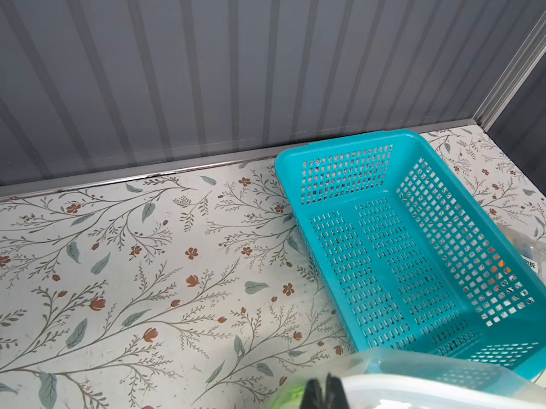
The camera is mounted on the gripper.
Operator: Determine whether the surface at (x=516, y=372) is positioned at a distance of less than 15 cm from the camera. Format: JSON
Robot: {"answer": false}
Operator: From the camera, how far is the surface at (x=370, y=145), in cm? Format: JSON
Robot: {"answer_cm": 46.2}
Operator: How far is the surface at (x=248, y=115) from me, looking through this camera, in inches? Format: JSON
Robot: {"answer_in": 21.3}
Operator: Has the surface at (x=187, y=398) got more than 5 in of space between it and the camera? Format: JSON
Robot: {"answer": true}
